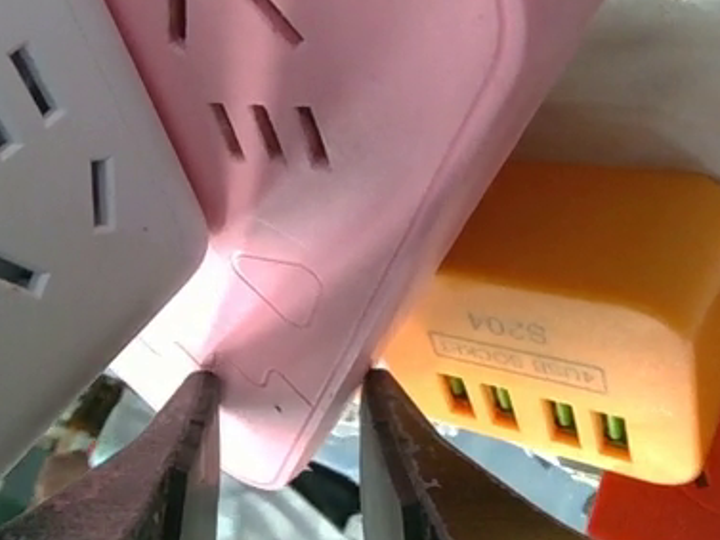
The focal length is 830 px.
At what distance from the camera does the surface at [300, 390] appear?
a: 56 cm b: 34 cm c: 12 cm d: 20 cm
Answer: c
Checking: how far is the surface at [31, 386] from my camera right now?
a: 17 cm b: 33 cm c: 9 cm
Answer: c
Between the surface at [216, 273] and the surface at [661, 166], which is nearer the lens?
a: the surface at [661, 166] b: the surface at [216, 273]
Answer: b
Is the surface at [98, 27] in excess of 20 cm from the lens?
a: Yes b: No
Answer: b
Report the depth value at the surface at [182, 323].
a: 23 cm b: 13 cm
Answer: b
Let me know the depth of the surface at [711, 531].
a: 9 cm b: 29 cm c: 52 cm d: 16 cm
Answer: d
